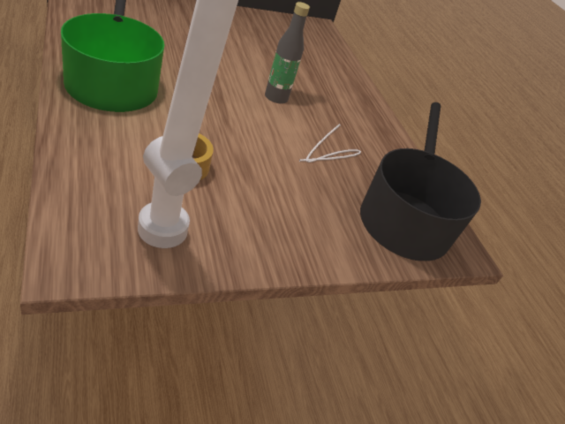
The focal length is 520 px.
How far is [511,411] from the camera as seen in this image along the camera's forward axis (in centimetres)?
179.6

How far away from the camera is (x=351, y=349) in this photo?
1809mm

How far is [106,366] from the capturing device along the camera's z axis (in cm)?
154.0

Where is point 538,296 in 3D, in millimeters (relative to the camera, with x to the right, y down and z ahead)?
(1105, 365, 2258)

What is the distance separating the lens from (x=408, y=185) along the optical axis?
110.7cm

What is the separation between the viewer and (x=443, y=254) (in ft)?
3.306

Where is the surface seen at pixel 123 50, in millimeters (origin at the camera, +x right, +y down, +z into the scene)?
(-360, -364, 1179)

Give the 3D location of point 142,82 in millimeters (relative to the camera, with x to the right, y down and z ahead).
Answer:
(-283, -261, 1055)

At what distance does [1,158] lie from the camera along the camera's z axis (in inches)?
79.74

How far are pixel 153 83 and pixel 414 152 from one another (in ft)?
1.824

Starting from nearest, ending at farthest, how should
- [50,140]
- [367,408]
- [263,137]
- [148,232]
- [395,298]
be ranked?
[148,232] → [50,140] → [263,137] → [367,408] → [395,298]

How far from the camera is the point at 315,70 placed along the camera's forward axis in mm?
1433

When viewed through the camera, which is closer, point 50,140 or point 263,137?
point 50,140

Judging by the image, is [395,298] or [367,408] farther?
[395,298]

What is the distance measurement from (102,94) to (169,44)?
35.4 cm

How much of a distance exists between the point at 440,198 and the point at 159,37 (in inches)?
26.88

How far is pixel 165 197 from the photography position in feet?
2.592

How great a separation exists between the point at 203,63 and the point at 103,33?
0.605m

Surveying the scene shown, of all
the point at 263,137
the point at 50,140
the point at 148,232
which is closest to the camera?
the point at 148,232

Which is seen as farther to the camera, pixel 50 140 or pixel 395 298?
pixel 395 298

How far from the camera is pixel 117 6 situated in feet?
3.754

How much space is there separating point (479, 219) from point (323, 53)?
4.670 feet

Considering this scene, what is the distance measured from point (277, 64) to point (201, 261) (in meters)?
0.557
